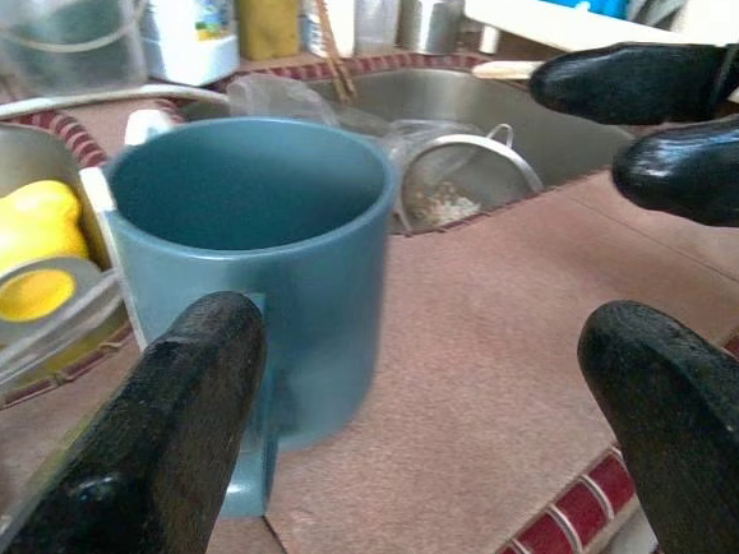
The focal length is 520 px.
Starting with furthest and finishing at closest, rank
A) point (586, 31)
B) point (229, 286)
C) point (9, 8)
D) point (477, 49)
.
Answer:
point (477, 49) > point (586, 31) > point (9, 8) > point (229, 286)

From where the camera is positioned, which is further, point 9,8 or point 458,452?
point 9,8

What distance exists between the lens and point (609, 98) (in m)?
0.198

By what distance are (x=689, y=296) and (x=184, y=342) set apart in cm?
28.7

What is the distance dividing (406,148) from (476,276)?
0.393m

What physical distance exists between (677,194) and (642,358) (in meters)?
0.073

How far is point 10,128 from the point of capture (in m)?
0.412

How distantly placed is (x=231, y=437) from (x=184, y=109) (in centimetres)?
45.8

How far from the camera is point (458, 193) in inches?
24.92

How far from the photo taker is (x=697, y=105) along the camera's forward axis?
0.653 ft

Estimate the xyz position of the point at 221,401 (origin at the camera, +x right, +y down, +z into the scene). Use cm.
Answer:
(-2.2, 1.9, 7.7)

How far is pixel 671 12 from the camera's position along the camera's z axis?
0.566 m

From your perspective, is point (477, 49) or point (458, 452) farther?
point (477, 49)

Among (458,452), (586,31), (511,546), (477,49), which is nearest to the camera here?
(511,546)

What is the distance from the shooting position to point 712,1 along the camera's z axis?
0.483m

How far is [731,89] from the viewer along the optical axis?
193 millimetres

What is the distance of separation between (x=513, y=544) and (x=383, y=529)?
43 mm

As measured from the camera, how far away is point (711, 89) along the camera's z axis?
195mm

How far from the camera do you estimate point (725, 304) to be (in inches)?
10.82

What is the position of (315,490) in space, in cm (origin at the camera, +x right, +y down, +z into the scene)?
(-1.8, 7.2, 17.2)

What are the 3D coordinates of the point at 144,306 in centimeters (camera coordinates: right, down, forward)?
(-5.9, 0.8, 13.5)

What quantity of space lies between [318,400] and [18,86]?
1.372 feet

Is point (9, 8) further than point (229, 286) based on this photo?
Yes
